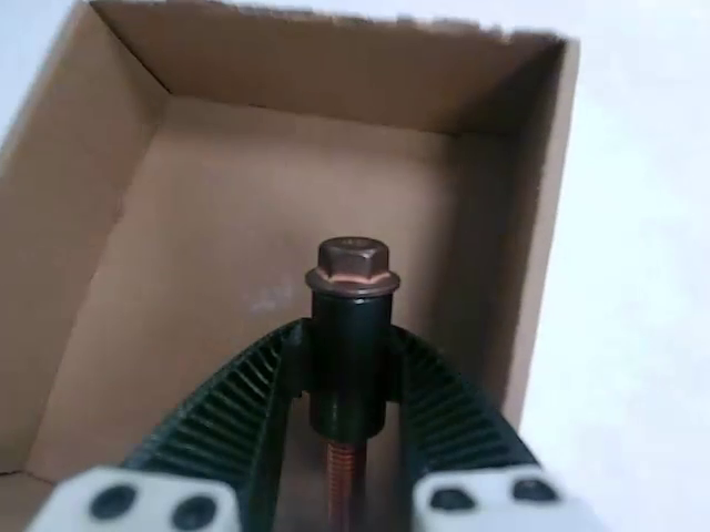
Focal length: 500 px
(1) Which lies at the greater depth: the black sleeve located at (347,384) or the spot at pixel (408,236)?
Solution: the spot at pixel (408,236)
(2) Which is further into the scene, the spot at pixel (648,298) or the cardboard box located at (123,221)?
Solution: It's the cardboard box located at (123,221).
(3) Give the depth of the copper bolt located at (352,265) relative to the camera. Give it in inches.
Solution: Estimated at 4.7 inches.
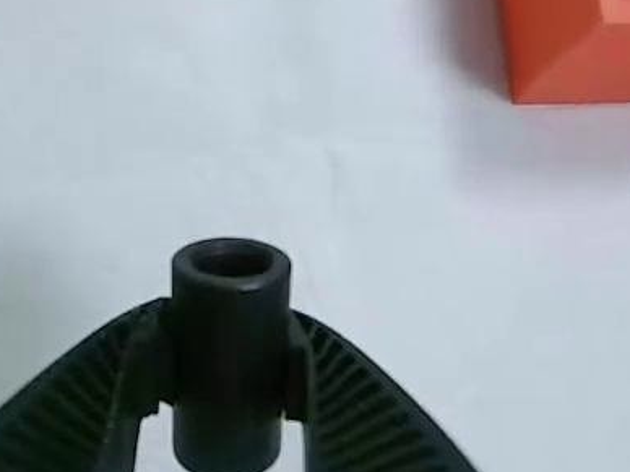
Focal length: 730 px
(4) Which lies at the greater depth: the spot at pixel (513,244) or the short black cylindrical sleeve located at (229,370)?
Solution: the spot at pixel (513,244)
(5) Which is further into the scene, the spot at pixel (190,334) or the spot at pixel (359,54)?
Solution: It's the spot at pixel (359,54).
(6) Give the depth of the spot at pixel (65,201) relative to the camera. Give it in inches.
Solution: Estimated at 7.9 inches.
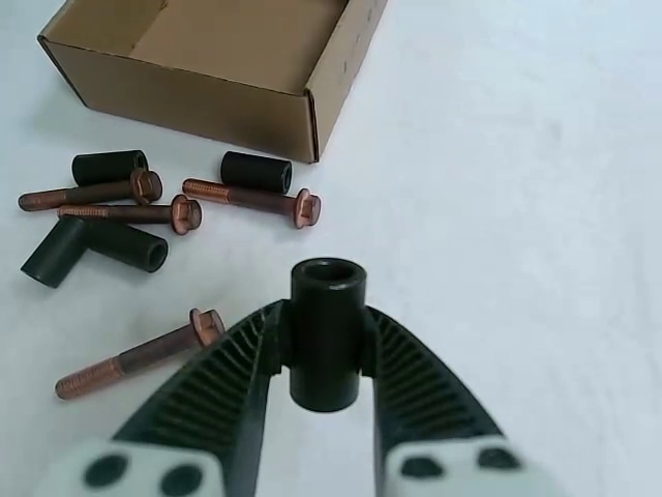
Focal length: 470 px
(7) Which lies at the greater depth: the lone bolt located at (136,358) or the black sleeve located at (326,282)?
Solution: the lone bolt
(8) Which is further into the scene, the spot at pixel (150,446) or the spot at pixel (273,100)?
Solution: It's the spot at pixel (273,100).
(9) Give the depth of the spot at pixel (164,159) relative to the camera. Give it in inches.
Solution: Estimated at 10.4 inches.
